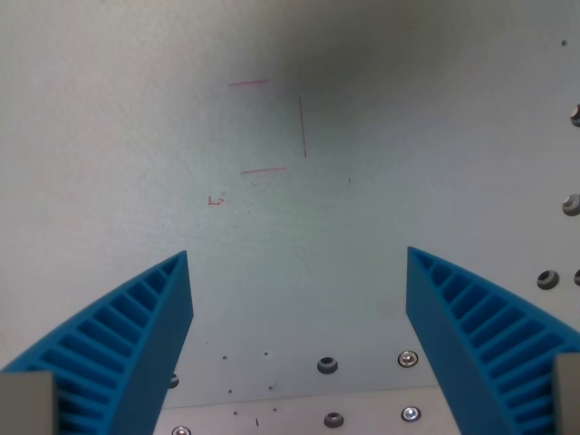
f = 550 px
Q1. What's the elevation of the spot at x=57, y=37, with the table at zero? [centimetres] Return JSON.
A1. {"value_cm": 0.0}

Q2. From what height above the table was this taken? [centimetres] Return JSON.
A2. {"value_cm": 39.8}

